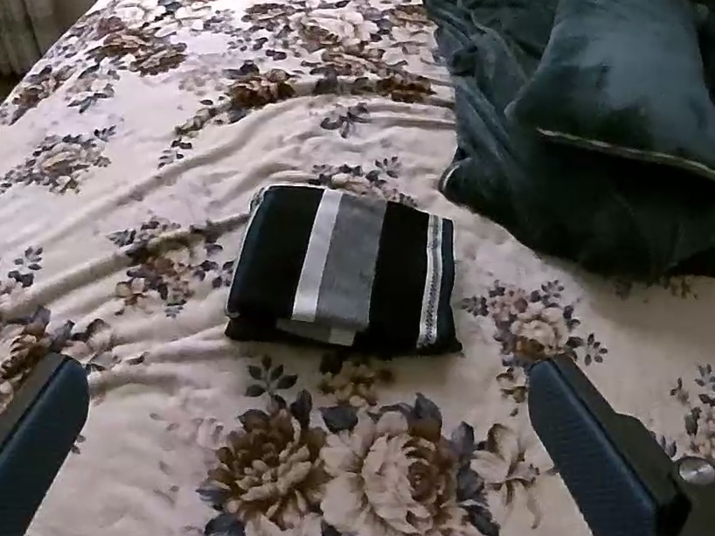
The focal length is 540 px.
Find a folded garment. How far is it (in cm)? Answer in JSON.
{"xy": [345, 275], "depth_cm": 71.0}
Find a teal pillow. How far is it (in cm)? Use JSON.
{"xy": [625, 79], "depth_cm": 75.3}
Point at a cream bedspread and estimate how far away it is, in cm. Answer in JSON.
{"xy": [144, 149], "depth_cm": 98.6}
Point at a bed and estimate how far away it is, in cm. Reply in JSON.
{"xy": [301, 131], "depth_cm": 102.2}
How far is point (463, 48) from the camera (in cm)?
112.3
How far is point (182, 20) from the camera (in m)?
1.355
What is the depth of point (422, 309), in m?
0.695
